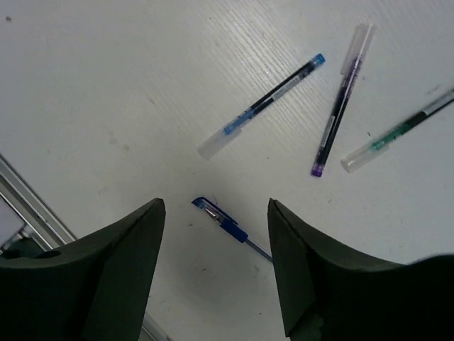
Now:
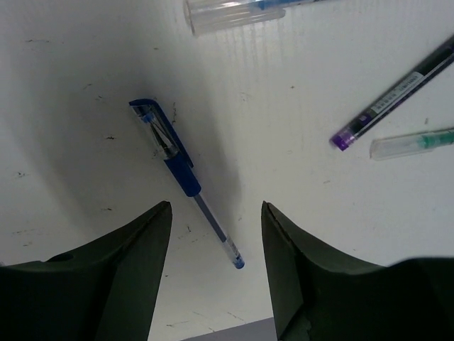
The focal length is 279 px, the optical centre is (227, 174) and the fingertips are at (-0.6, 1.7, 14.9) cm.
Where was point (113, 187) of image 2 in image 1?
[202, 254]
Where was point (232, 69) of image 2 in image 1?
[230, 166]
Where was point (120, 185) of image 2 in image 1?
[205, 250]
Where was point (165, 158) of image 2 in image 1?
[220, 224]
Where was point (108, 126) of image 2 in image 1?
[187, 218]
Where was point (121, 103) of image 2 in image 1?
[188, 204]
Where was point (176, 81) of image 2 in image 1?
[208, 183]
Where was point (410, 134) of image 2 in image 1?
[363, 146]
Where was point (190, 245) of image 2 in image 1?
[264, 281]
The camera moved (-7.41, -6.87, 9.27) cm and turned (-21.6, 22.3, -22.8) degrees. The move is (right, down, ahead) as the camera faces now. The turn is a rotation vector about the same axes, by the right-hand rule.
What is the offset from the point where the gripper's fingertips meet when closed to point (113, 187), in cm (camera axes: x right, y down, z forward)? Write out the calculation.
Same point in image 1: (202, 254)
Lens distortion: small
Corrected for the turn = (202, 254) rotated by (21.6, -22.3, 22.8) degrees = (75, 110)
Disparity in y = 110 - 187 = -77 px
Pixels from centre = 110 - 174 = -64 px
Depth = (focal length × move down - pixels from centre × move ahead) / disparity = (279 × (-6.87) - (-64) × 9.27) / (-77) = (-1916.73 - (-593.28)) / (-77) = -1323.45 / (-77) = 17.2 cm
Right of the camera = (x - centre x) × depth / focal length = (113 - 227) × 17.2 / 279 = -7.0 cm
Down from the camera = (y - centre y) × depth / focal length = (187 - 174) × 17.2 / 279 = 0.8 cm
Offset = (right, down, depth) - fingertips = (-7.0, 0.8, 17.2) - (-0.6, 1.7, 14.9) = (-6.4, -0.9, 2.3) cm
Is that point where the fingertips would close? no
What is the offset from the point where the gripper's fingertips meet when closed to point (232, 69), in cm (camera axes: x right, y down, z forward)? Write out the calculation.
Same point in image 1: (230, 166)
Lens distortion: small
Corrected for the turn = (230, 166) rotated by (21.6, -22.3, 22.8) degrees = (140, 29)
Disparity in x = 140 - 232 = -92 px
Pixels from centre = 140 - 227 = -87 px
Depth = (focal length × move right - pixels from centre × move ahead) / disparity = (279 × (-7.41) - (-87) × 9.27) / (-92) = (-2067.39 - (-806.49)) / (-92) = -1260.9 / (-92) = 13.7 cm
Right of the camera = (x - centre x) × depth / focal length = (232 - 227) × 13.7 / 279 = 0.2 cm
Down from the camera = (y - centre y) × depth / focal length = (69 - 174) × 13.7 / 279 = -5.2 cm
Offset = (right, down, depth) - fingertips = (0.2, -5.2, 13.7) - (-0.6, 1.7, 14.9) = (0.8, -6.9, -1.2) cm
Is that point where the fingertips would close? no
